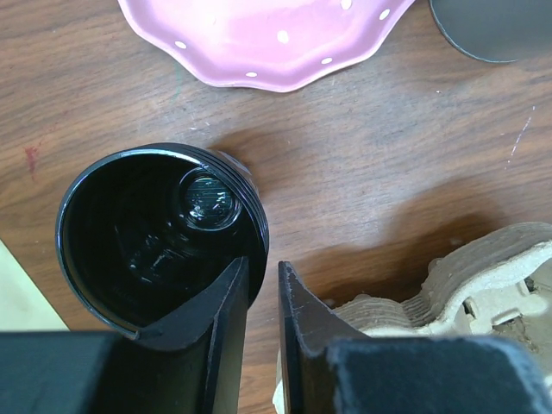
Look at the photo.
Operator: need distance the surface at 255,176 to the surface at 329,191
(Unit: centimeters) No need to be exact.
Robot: 5 centimeters
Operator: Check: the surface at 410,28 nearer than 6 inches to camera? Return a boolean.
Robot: false
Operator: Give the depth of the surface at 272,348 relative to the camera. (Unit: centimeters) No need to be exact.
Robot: 28 centimeters
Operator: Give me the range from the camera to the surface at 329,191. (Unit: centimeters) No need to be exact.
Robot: 25 centimeters
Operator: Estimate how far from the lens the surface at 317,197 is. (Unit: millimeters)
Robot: 247 millimeters
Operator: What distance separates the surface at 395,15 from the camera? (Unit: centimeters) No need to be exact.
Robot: 19 centimeters
